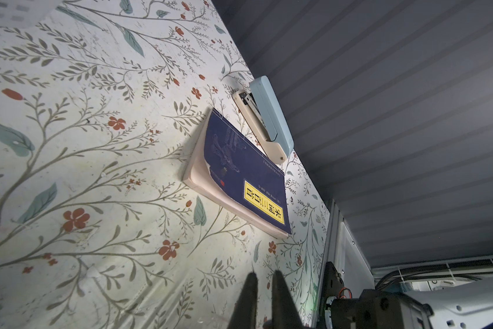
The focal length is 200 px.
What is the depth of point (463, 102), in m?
0.399
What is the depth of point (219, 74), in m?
0.359
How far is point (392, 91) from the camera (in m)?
0.436
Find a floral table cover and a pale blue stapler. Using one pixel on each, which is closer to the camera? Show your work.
Floral table cover: pixel (116, 260), depth ≈ 15.7 cm
Pale blue stapler: pixel (259, 104), depth ≈ 35.1 cm
Depths: 15.7 < 35.1
Closer: floral table cover
